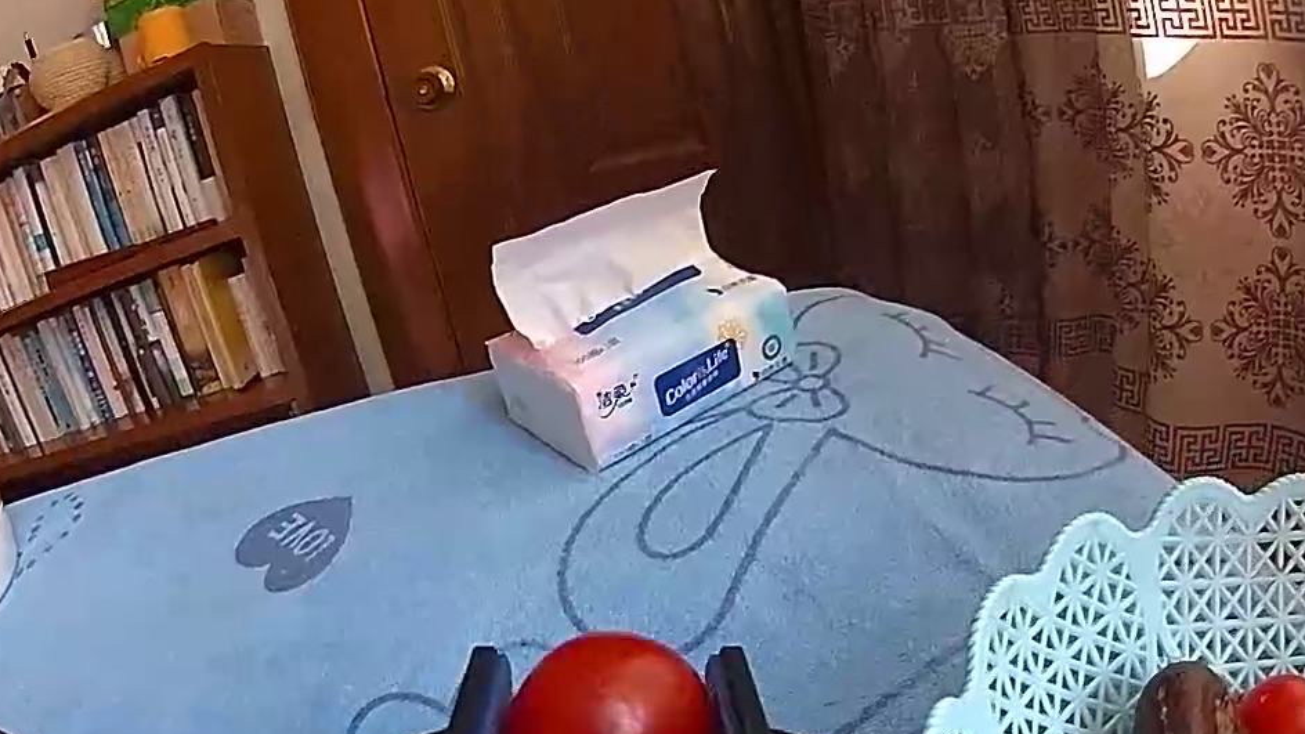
Question: Numbering them 1 and 2 from the right in this photo, which gets number 1, the small red tomato at pixel (1282, 713) or the tissue pack?
(a) the small red tomato
(b) the tissue pack
Answer: a

Question: If a depth map placed the small red tomato at pixel (1282, 713) at the distance where the tissue pack really is, would the mapped distance for the small red tomato at pixel (1282, 713) be too low or too high?
(a) too low
(b) too high
Answer: b

Question: Moving the center of a region of interest from the tissue pack over to the small red tomato at pixel (1282, 713), is the horizontal move to the right or left?
(a) right
(b) left
Answer: a

Question: If a loop walks image rows from top to bottom, which of the small red tomato at pixel (1282, 713) or the tissue pack does it hit last?
(a) the tissue pack
(b) the small red tomato
Answer: b

Question: If a function returns true when its first argument is farther from the camera, does `check(the tissue pack, the small red tomato at pixel (1282, 713))` return true?
(a) no
(b) yes
Answer: b

Question: If y counts upward from the bottom of the image, does min(y of the tissue pack, y of the small red tomato at pixel (1282, 713)) equal the y of the tissue pack?
(a) yes
(b) no
Answer: b

